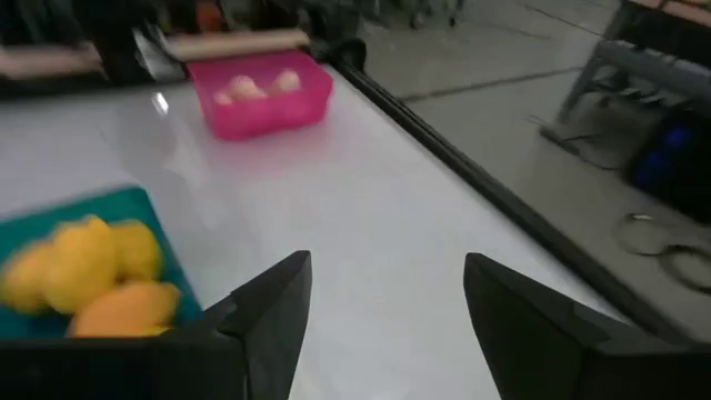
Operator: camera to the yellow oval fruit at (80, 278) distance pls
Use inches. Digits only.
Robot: 10.3
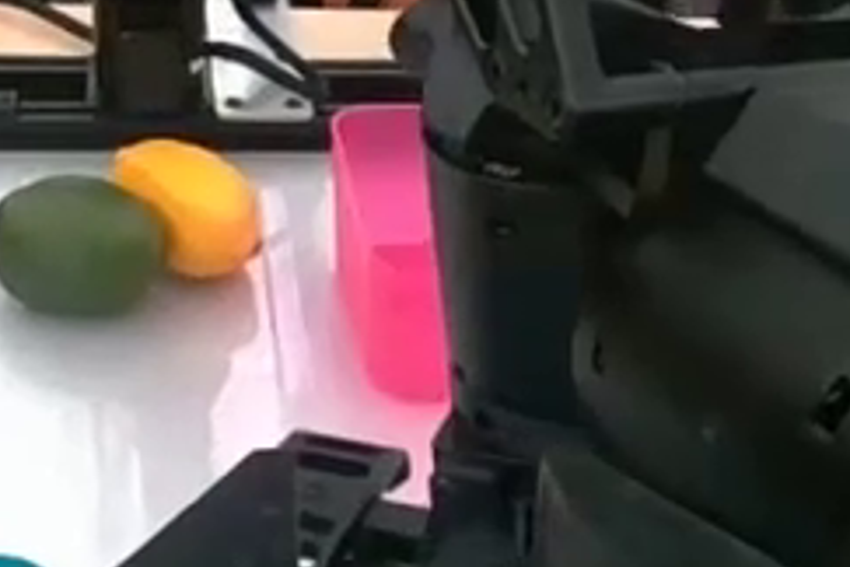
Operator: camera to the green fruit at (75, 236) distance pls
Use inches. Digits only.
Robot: 17.6
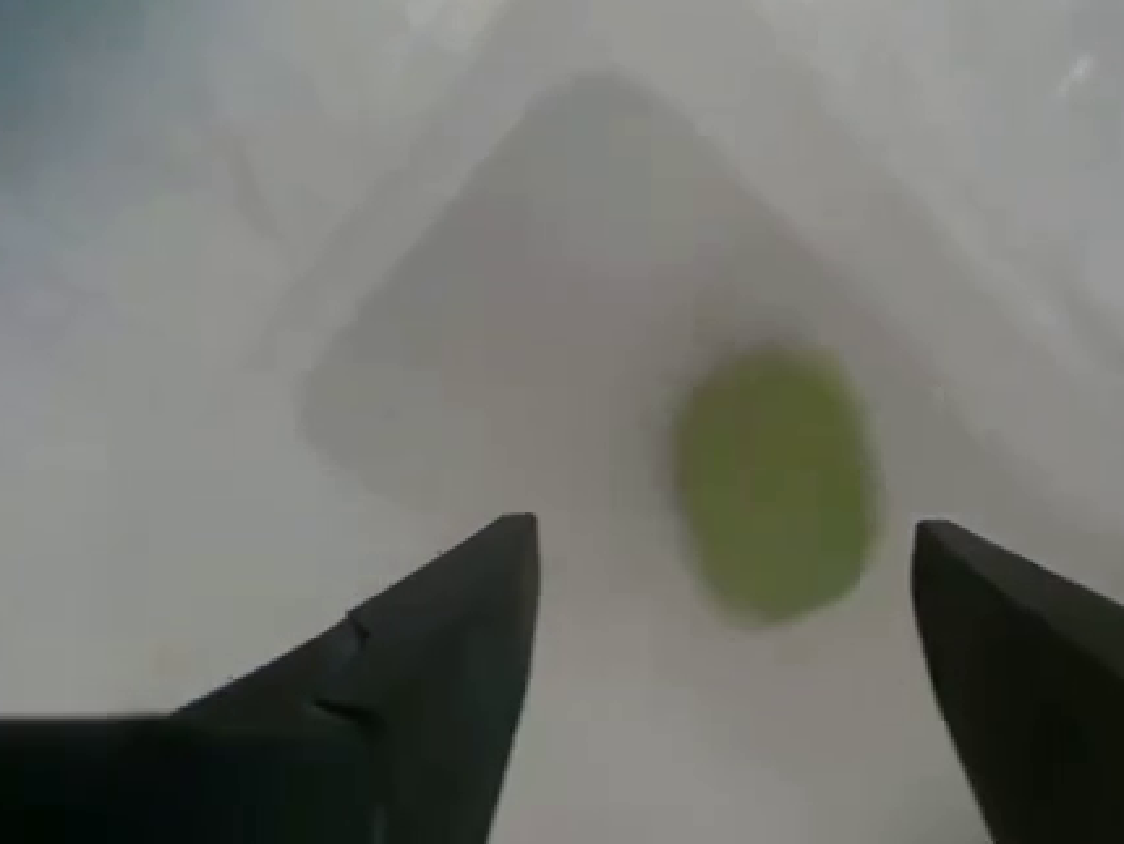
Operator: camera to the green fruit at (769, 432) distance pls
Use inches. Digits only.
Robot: 8.0
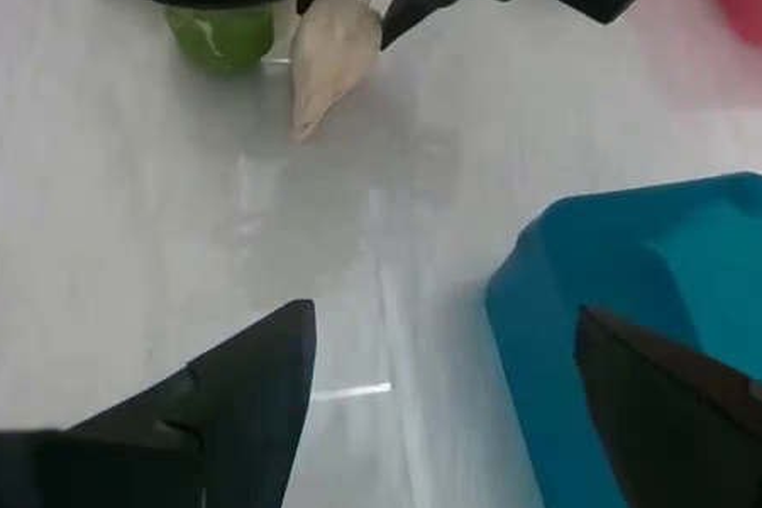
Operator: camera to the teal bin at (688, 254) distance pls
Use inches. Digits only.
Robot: 10.7
